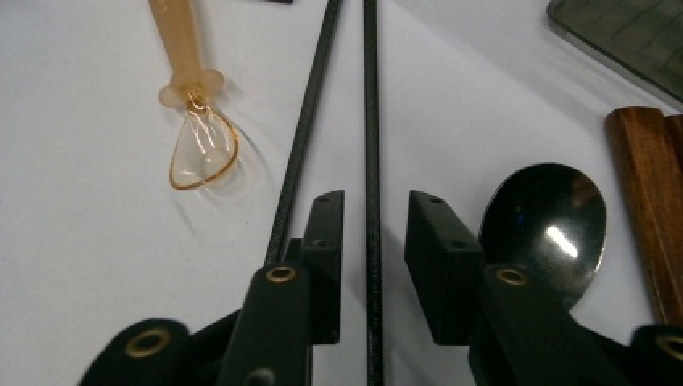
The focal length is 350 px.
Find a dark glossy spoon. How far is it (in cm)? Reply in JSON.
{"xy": [542, 234], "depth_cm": 10.1}
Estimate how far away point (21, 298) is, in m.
0.120
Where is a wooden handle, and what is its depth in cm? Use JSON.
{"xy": [638, 135], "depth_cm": 11.7}
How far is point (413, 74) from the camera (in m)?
0.144
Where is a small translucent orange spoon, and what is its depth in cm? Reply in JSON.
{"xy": [205, 155], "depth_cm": 13.5}
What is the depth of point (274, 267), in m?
0.070
